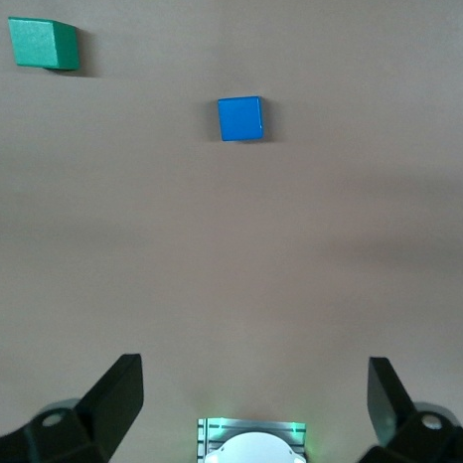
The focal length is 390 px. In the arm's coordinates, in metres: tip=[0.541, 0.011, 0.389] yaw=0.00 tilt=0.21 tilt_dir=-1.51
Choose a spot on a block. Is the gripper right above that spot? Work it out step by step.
Block: pixel (45, 43)
Spot straight below the gripper: (270, 179)
Error right in the image ≈ -0.246 m
Error up in the image ≈ 0.170 m
Image right, in the arm's axes = (cos(yaw), sin(yaw)) = (cos(0.00), sin(0.00)) = (1.000, 0.000)
Image up, in the arm's axes = (-sin(yaw), cos(yaw)) = (0.000, 1.000)
Move = error right · image right + error up · image up = -0.246 · (1.000, 0.000) + 0.170 · (0.000, 1.000) = (-0.246, 0.170) m
New position = tip + move = (0.541, 0.011) + (-0.246, 0.170) = (0.295, 0.181) m
Length of the move = √((-0.246)² + 0.170²) = 0.299 m
Lined up (within 0.02 m)? 0.299 ≥ 0.02, so no
